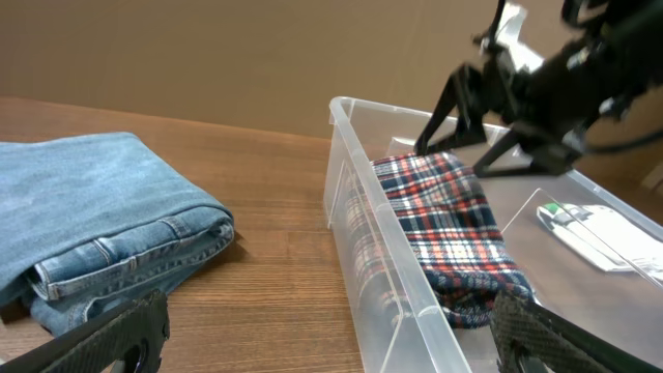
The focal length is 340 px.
- Please report the distance between the lens and the surface at (65, 193).
(A) 139 centimetres
(B) 14 centimetres
(C) 64 centimetres
(D) 30 centimetres
- (D) 30 centimetres
- how far past the surface at (548, 350) is the surface at (611, 257), depth-wise
(A) 25 centimetres
(B) 71 centimetres
(C) 35 centimetres
(D) 50 centimetres
- (A) 25 centimetres
- which is deeper the surface at (258, 101) or the surface at (588, 48)
(A) the surface at (588, 48)
(B) the surface at (258, 101)
- (B) the surface at (258, 101)
